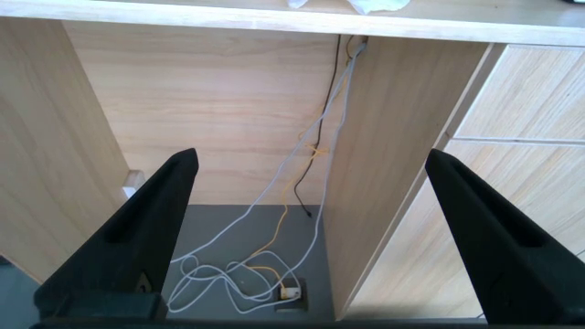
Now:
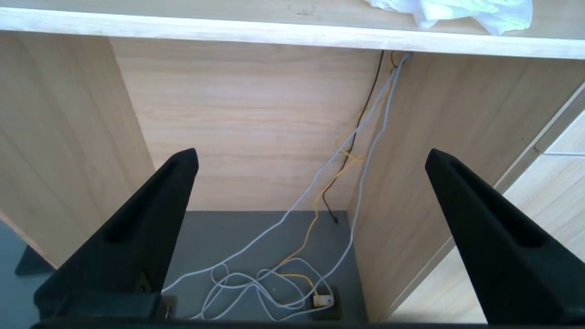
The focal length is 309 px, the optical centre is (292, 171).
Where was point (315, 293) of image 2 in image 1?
[282, 286]
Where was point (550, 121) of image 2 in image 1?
[456, 105]
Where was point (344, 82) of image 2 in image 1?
[304, 75]
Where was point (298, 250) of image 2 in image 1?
[268, 244]
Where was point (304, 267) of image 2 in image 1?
[274, 260]
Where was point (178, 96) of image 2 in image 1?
[141, 88]
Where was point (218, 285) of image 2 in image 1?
[187, 277]
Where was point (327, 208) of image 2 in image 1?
[300, 202]
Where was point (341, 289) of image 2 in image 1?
[308, 281]
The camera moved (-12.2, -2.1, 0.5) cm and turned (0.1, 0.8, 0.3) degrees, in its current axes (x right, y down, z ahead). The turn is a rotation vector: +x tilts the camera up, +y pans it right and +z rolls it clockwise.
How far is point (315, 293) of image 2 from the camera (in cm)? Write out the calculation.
Same point in image 1: (282, 286)
Lens distortion: small
Corrected for the turn = (282, 286) rotated by (-0.1, -0.8, -0.3) degrees = (278, 287)
Disparity in x = 278 − 315 = -37 px
Pixels from centre = 278 − 292 = -14 px
Depth = (focal length × move right − pixels from centre × move ahead) ÷ disparity = (309 × (-12.2) − (-14) × 0.5) ÷ (-37) = (-3769.8 − (-7)) ÷ (-37) = -3762.8 ÷ (-37) = 101.7 cm
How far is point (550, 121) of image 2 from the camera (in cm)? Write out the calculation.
Same point in image 1: (456, 105)
Lens distortion: small
Corrected for the turn = (456, 105) rotated by (-0.1, -0.8, -0.3) degrees = (450, 105)
Disparity in x = 450 − 550 = -100 px
Pixels from centre = 450 − 292 = 158 px
Depth = (focal length × move right − pixels from centre × move ahead) ÷ disparity = (309 × (-12.2) − 158 × 0.5) ÷ (-100) = (-3769.8 − 79) ÷ (-100) = -3848.8 ÷ (-100) = 38.5 cm
